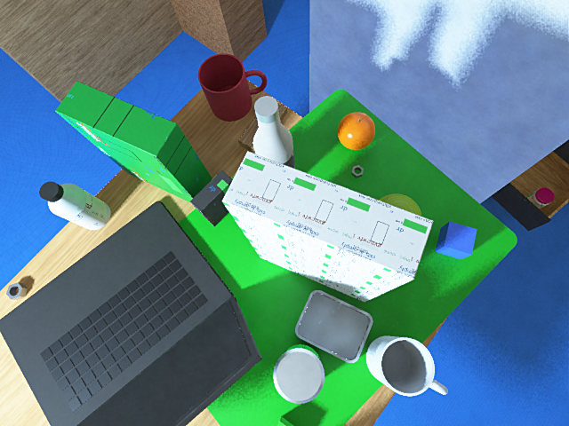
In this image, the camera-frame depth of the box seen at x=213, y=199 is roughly 586 millimeters.
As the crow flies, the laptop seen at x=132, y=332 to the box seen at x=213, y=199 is 260 millimeters.
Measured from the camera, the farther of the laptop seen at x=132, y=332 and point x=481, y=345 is point x=481, y=345.
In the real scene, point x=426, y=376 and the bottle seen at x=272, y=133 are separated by 384 millimeters, point to point.
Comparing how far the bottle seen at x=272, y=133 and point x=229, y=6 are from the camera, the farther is point x=229, y=6.
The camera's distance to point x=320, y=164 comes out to 690 millimeters.
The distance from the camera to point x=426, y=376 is 489 millimeters.
